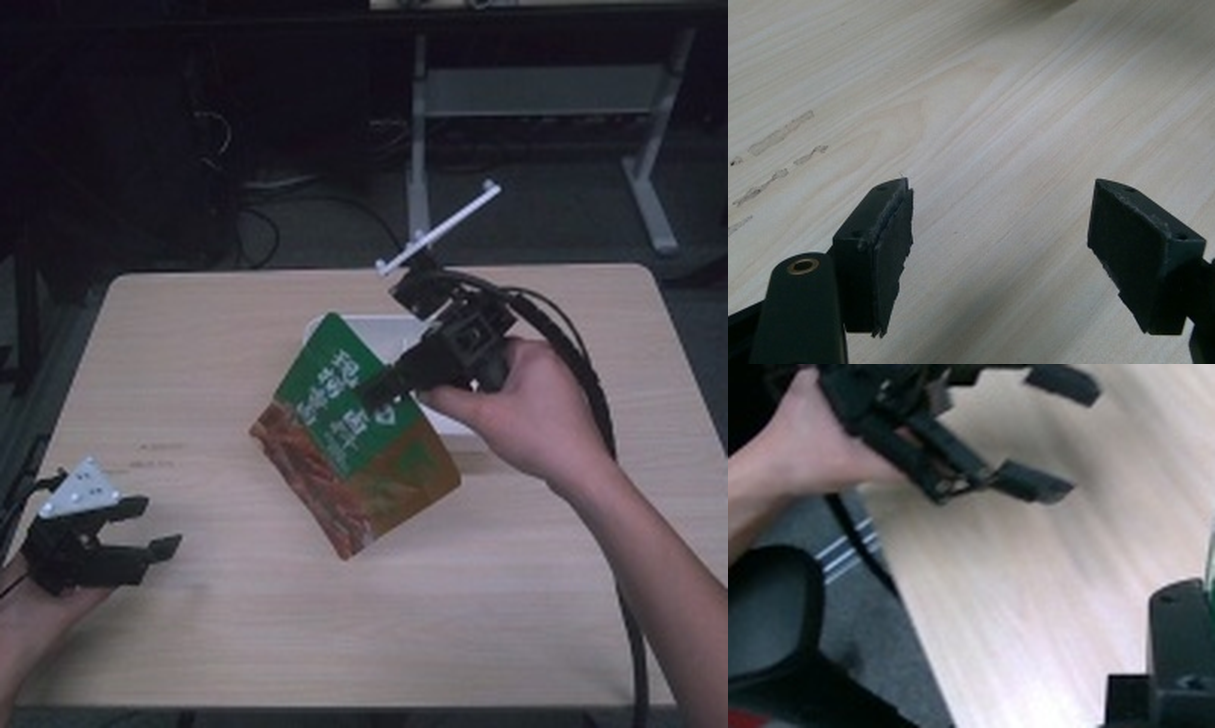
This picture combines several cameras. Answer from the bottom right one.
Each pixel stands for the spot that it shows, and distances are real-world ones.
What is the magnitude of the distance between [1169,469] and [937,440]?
0.142 meters

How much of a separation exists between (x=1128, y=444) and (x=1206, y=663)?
36.4 cm

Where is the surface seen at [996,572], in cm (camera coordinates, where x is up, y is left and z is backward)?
(-1.7, -1.7, -44.5)

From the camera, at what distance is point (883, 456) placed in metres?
0.374

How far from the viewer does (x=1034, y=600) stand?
0.422m

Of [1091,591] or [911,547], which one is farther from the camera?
[911,547]

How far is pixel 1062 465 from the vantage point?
45.0 centimetres

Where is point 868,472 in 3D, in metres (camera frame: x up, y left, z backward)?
(0.040, 0.053, -0.399)

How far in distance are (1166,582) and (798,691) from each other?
332mm

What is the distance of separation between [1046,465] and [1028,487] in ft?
0.326

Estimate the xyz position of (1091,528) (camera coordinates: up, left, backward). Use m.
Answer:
(0.011, -0.074, -0.419)

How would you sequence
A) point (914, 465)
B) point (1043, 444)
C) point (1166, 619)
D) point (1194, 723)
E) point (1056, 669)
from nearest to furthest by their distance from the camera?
1. point (1194, 723)
2. point (1166, 619)
3. point (914, 465)
4. point (1056, 669)
5. point (1043, 444)

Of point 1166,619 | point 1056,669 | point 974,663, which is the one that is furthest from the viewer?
point 974,663

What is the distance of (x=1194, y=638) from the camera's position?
0.287 feet

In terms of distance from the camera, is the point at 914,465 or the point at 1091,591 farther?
the point at 1091,591

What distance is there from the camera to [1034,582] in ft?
1.401

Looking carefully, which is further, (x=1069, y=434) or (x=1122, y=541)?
(x=1069, y=434)

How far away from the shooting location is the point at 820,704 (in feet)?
1.968

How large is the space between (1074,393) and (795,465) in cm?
16.0

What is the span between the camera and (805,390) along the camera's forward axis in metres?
0.397

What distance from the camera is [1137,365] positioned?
0.448 meters

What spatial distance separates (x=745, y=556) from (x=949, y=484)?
0.198 meters

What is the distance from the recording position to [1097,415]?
0.450m
